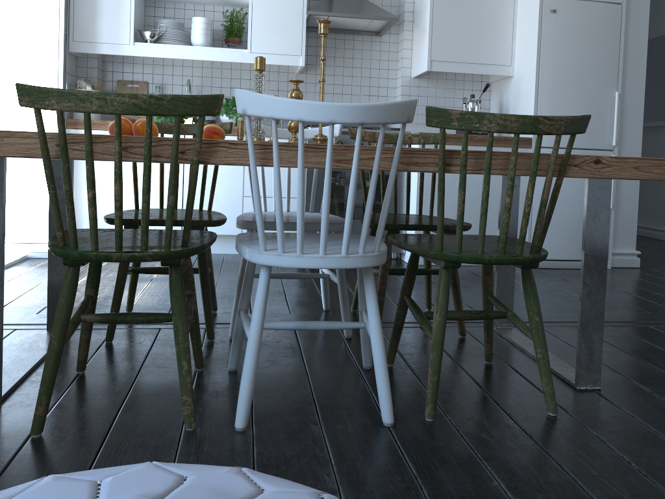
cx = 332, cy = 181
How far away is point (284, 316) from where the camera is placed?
8.04 ft

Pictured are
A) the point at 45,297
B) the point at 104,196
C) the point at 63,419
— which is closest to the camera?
the point at 63,419

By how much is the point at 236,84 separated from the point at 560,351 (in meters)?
3.06

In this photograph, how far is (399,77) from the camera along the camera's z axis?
444 centimetres

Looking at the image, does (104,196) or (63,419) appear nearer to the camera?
(63,419)

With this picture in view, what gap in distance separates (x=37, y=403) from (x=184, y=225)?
0.53m

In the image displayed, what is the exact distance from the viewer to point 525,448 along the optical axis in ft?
4.53

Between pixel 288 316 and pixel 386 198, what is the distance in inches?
45.2

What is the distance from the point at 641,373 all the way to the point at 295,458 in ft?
4.24

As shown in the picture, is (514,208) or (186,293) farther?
(514,208)

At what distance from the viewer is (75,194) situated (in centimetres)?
373

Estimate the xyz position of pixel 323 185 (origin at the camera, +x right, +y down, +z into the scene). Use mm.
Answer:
(-63, 28, 3815)

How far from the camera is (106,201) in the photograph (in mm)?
3761

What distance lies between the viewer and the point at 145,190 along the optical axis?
1341mm

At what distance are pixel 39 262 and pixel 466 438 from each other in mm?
2901

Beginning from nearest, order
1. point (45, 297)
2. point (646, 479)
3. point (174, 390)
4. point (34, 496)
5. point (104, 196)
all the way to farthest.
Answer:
point (34, 496) → point (646, 479) → point (174, 390) → point (45, 297) → point (104, 196)

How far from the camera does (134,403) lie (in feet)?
5.06

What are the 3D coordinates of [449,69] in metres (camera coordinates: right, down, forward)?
(0.83, -0.79, 4.05)

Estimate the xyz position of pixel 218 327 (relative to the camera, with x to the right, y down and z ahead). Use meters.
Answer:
(-0.45, 0.58, 2.26)

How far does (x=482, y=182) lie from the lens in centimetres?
379

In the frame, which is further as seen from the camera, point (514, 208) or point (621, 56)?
point (621, 56)

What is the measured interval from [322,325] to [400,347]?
56 cm

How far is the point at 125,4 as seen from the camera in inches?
152
